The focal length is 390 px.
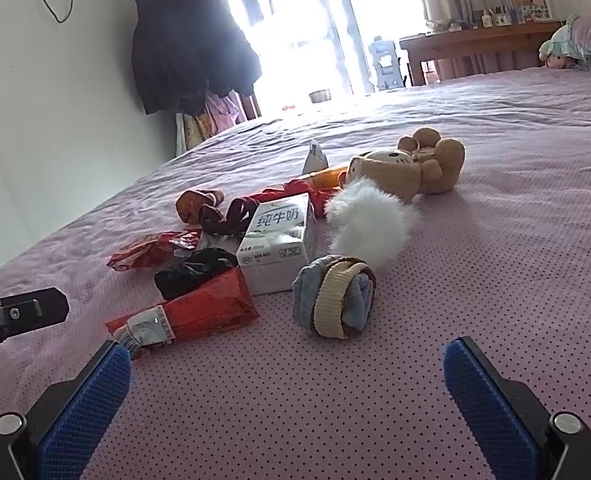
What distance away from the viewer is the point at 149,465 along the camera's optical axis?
17.5 cm

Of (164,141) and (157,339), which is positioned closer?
(157,339)

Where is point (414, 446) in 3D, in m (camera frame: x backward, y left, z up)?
(-0.156, -0.055, -0.095)

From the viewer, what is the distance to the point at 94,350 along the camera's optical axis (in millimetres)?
277

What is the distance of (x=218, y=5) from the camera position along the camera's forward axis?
2.190 m

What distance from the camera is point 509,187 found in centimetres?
36.4

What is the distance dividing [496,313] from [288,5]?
303.8 cm

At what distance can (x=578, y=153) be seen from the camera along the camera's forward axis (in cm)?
40.2

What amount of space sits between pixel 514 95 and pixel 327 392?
3.235 ft

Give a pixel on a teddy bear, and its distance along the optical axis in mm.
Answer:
(415, 168), 357 mm

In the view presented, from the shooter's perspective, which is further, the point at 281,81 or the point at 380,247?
the point at 281,81

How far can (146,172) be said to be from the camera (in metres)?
2.232

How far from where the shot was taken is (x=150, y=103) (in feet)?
7.127

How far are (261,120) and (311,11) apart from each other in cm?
153.8

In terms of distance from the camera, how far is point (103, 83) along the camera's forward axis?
1.873 meters

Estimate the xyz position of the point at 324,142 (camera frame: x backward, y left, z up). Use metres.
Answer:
(-0.785, -0.060, 0.201)

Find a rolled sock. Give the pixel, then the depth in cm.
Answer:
[336, 295], 22.1 cm

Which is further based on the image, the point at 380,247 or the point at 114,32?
the point at 114,32

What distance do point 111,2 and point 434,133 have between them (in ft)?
7.893
